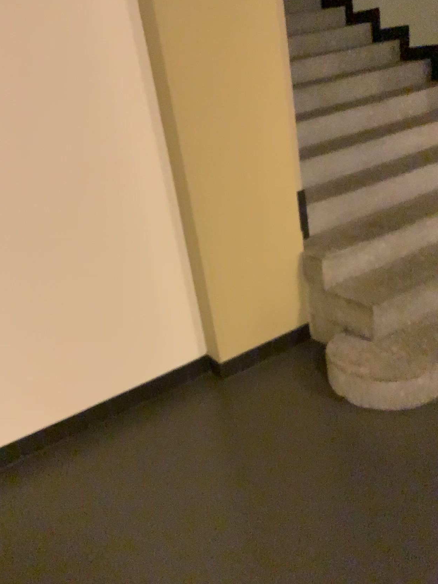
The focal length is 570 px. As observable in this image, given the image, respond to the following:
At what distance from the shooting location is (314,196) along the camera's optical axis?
3108 mm

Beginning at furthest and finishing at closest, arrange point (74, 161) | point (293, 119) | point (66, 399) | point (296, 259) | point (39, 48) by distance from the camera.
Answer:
point (293, 119)
point (296, 259)
point (66, 399)
point (74, 161)
point (39, 48)

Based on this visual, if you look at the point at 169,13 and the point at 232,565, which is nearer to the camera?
the point at 232,565

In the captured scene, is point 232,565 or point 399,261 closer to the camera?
point 232,565

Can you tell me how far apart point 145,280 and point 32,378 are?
61 cm

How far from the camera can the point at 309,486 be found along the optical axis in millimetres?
1937

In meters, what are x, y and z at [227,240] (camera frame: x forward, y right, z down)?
(2.47, 0.04, -0.22)

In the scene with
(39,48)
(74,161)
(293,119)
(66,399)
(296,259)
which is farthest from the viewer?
(293,119)

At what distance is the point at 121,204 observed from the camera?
2.31 m

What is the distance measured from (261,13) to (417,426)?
1739mm

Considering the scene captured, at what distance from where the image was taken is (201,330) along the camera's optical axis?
2.65 meters

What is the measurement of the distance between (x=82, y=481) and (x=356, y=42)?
383 cm

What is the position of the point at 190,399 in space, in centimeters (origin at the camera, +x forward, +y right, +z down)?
(256, -13, 48)

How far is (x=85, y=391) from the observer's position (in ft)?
8.00

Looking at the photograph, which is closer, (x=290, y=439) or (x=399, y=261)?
(x=290, y=439)

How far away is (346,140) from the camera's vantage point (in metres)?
3.46

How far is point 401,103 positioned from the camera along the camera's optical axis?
379 centimetres

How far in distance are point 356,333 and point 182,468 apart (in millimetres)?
950

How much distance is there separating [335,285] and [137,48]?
4.32ft

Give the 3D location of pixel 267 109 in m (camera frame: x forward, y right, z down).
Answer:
(2.40, 0.20, -0.78)

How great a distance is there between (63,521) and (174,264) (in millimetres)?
1096

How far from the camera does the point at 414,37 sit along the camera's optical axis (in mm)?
4192

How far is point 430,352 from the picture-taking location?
2.31 m
